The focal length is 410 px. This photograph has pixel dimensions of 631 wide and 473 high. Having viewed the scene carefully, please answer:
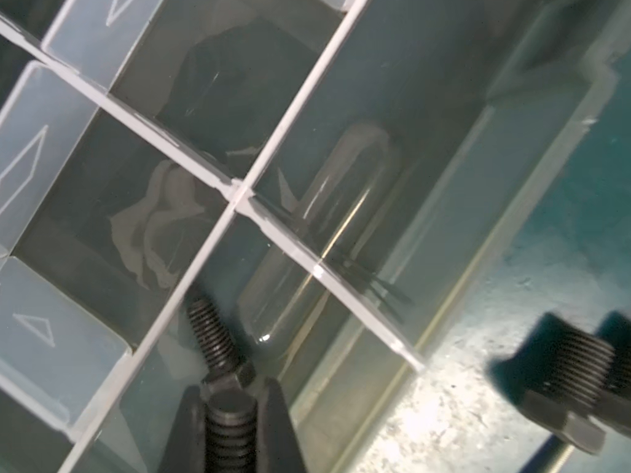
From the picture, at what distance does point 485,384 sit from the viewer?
7.07 inches

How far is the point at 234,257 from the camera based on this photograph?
0.511 ft

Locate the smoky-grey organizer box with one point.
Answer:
[462, 180]

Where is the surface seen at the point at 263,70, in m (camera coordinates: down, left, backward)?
(-0.058, 0.020, -0.148)

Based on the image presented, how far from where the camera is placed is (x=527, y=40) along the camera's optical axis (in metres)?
0.16

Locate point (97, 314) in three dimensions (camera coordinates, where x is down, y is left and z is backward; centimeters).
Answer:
(2.9, 8.6, -15.3)

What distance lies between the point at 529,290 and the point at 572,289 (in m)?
0.01

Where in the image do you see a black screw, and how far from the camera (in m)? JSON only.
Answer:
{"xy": [229, 437], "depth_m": 0.079}

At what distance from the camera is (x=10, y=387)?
0.10 meters

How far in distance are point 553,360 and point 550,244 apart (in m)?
0.04

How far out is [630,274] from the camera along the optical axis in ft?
0.59

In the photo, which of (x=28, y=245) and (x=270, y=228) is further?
(x=28, y=245)

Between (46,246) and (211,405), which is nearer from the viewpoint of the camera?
(211,405)

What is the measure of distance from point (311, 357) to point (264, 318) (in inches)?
0.85

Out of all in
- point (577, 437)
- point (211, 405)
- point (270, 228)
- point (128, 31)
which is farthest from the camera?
point (577, 437)

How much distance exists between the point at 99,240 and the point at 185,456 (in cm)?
10.4

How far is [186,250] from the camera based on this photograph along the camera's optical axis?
0.505 ft

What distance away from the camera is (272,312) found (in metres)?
0.16

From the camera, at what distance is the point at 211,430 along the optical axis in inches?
3.12
